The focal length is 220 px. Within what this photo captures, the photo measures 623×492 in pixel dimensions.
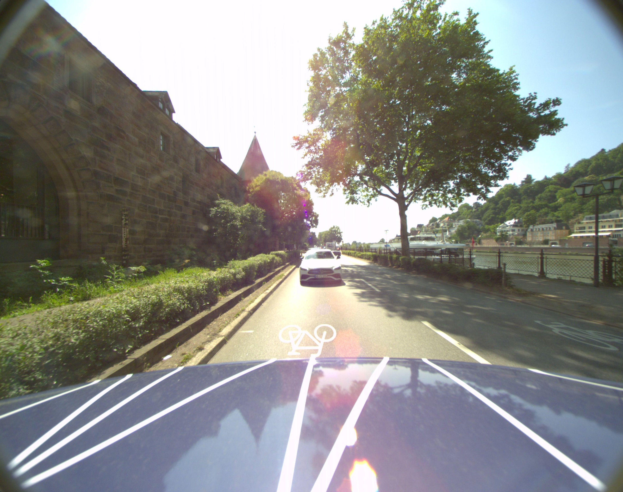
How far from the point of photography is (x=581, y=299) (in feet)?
21.4

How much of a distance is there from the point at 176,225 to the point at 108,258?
16.4ft

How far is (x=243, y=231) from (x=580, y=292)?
1738cm

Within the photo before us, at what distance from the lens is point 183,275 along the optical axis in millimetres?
10904

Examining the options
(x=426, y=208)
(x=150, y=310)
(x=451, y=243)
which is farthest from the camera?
(x=451, y=243)

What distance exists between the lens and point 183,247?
13.9 meters

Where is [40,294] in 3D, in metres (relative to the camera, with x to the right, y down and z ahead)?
(-7.09, 1.19, 5.70)

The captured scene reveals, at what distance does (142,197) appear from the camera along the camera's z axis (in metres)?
11.0

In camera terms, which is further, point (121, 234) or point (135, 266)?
point (135, 266)

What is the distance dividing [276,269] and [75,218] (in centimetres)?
846

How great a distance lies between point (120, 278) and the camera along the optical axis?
7.64 m

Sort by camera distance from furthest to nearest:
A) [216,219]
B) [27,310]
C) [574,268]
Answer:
[216,219] > [574,268] > [27,310]

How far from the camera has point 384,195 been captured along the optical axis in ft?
70.1

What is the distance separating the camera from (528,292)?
307 inches

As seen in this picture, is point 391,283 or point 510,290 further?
point 391,283

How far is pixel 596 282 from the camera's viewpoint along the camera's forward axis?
25.3 ft

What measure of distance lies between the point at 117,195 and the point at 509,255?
19.4 m

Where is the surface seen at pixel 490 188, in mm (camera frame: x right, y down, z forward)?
(14999, -5070, 18441)

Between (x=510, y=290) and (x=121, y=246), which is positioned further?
(x=121, y=246)

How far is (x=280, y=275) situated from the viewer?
11885mm

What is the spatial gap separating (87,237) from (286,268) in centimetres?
978

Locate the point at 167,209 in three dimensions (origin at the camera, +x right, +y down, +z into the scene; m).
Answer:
(-8.50, -2.29, 12.84)

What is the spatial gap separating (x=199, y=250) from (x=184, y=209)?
11.1 feet
